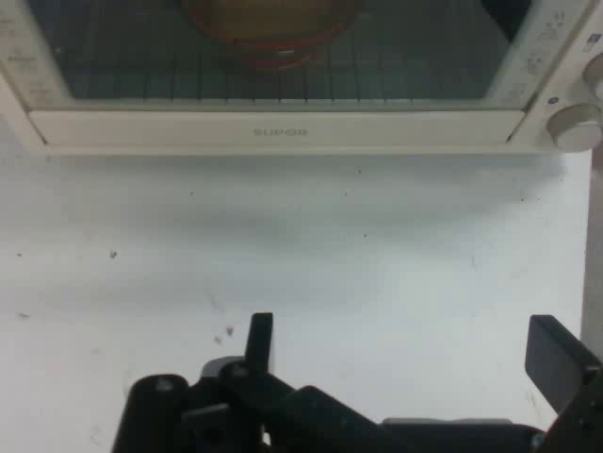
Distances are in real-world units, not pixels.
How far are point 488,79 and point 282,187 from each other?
19.2 centimetres

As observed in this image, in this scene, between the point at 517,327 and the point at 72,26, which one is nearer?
the point at 72,26

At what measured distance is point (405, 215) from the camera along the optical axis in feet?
1.647

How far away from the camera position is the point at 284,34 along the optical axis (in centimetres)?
41.3

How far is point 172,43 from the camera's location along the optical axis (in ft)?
1.338

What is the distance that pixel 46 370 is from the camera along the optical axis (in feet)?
1.418

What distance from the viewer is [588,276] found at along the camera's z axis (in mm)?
482

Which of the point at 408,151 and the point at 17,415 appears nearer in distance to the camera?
the point at 17,415

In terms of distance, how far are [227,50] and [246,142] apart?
0.086m

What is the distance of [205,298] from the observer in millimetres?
461

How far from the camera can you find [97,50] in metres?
0.400

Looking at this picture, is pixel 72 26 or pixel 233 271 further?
pixel 233 271

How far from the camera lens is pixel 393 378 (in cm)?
43.9

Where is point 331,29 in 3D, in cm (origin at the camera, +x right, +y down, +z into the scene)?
(2.1, -14.1, 41.1)

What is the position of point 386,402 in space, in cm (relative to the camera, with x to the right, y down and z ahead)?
(6.4, 13.3, 43.1)

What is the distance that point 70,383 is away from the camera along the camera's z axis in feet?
1.407

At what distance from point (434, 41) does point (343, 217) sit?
164 mm

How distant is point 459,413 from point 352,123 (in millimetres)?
239

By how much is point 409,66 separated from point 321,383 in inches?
9.77

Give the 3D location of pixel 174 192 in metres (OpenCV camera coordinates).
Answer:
(-0.112, -0.029, 0.503)

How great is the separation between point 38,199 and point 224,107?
7.42 inches
